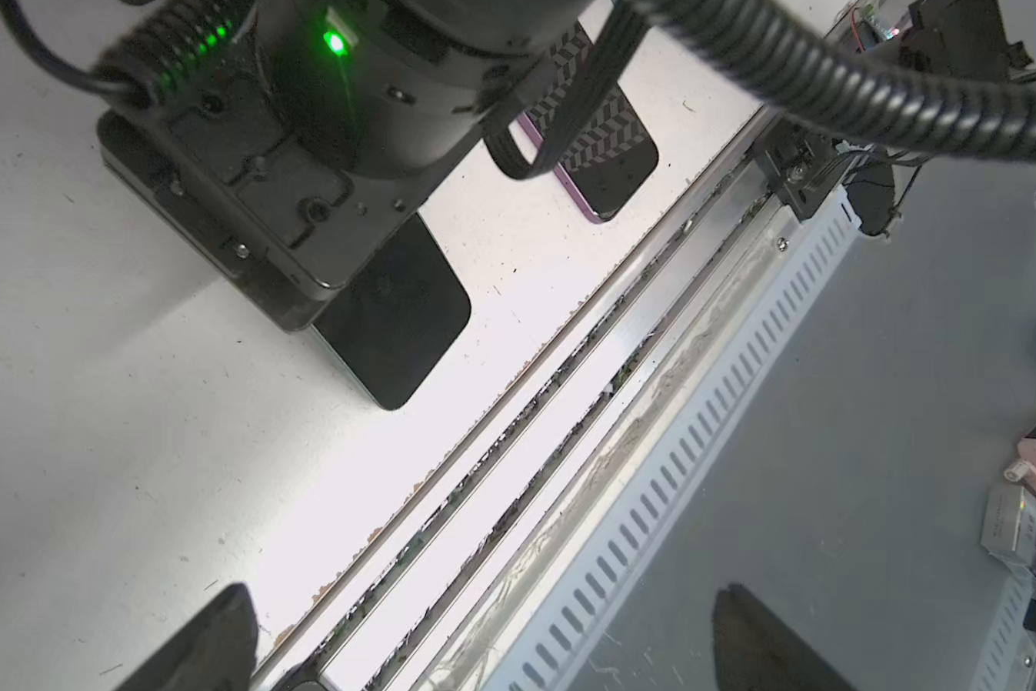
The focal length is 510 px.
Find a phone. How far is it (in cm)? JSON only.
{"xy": [390, 325], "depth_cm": 25.6}
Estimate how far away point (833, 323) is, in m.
0.400
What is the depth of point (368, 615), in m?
0.244
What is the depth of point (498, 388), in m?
0.281
